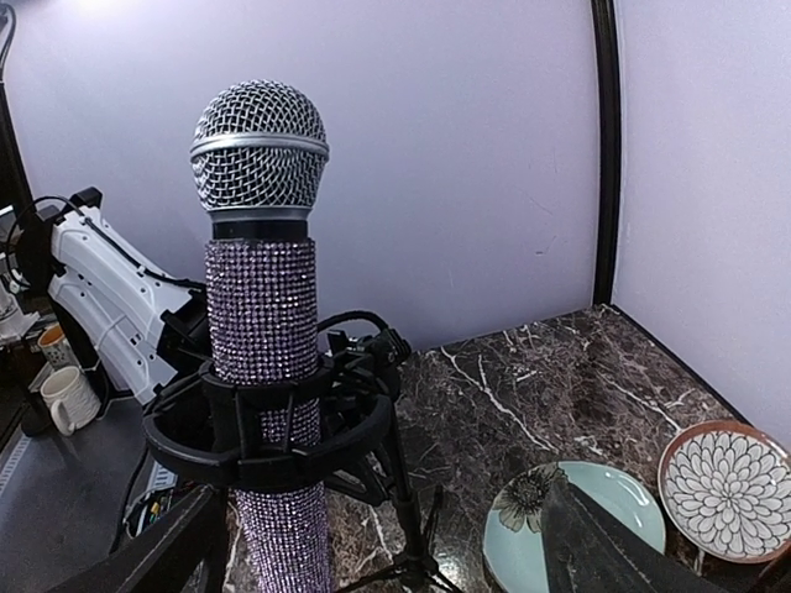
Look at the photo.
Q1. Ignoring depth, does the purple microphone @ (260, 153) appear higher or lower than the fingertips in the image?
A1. In the image, the purple microphone @ (260, 153) appears higher than the fingertips.

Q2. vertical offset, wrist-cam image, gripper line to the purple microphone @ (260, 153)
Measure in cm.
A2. Jog 7.4 cm up.

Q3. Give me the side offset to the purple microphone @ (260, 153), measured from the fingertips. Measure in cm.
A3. About 3.9 cm to the left, I think.

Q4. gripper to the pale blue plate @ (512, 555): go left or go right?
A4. Right for the pale blue plate @ (512, 555).

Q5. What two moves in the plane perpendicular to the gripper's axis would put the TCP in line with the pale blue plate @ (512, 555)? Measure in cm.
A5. Shift 12.9 cm to the right and 30.4 cm down.

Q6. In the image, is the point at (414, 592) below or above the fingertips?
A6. In the image, the point at (414, 592) is below the fingertips.

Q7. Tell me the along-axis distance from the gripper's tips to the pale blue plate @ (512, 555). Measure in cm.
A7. Approximately 15.2 cm.

